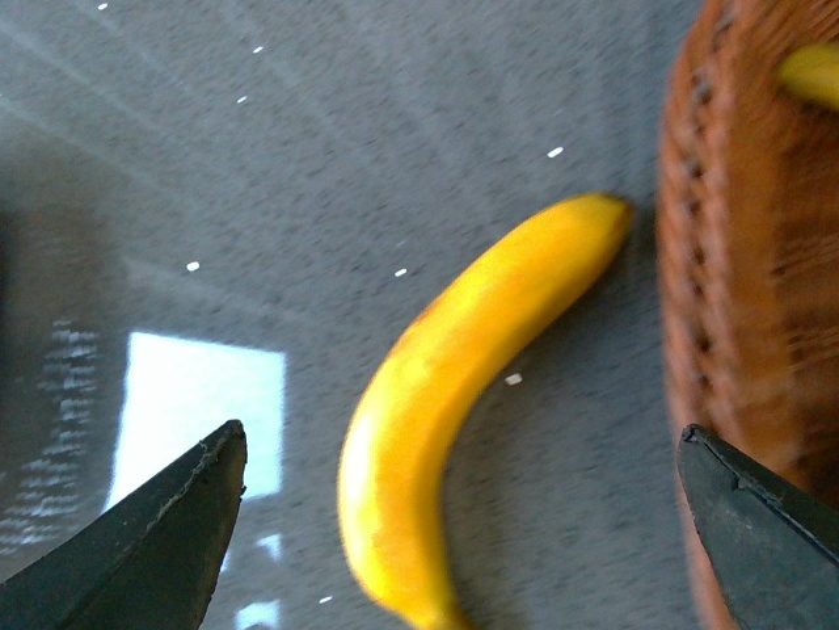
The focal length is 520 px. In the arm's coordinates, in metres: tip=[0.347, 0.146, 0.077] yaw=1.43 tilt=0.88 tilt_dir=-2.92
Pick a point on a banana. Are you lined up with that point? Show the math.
Banana: pixel (808, 72)
Spot straight below the gripper: (558, 457)
Gap right in the picture ≈ 0.092 m
Gap up in the picture ≈ 0.115 m
Picture right, in the arm's axes = (cos(yaw), sin(yaw)) = (cos(1.43), sin(1.43)) = (0.140, 0.990)
Picture up, in the arm's axes = (-sin(yaw), cos(yaw)) = (-0.990, 0.140)
Move = gap right × picture right + gap up × picture up = 0.092 × (0.140, 0.990) + 0.115 × (-0.990, 0.140) = (-0.101, 0.107) m
Target = tip + move = (0.347, 0.146) + (-0.101, 0.107) = (0.246, 0.253) m
Distance to move = √((-0.101)² + 0.107²) = 0.147 m
Lined up (within 0.02 m)? 0.147 ≥ 0.02, so no
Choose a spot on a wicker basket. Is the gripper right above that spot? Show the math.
Wicker basket: pixel (750, 154)
Spot straight below the gripper: (558, 457)
Gap right in the picture ≈ 0.073 m
Gap up in the picture ≈ 0.092 m
Picture right, in the arm's axes = (cos(yaw), sin(yaw)) = (cos(1.43), sin(1.43)) = (0.140, 0.990)
Picture up, in the arm's axes = (-sin(yaw), cos(yaw)) = (-0.990, 0.140)
Move = gap right × picture right + gap up × picture up = 0.073 × (0.140, 0.990) + 0.092 × (-0.990, 0.140) = (-0.081, 0.085) m
Target = tip + move = (0.347, 0.146) + (-0.081, 0.085) = (0.266, 0.231) m
Distance to move = √((-0.081)² + 0.085²) = 0.117 m
Lined up (within 0.02 m)? 0.117 ≥ 0.02, so no
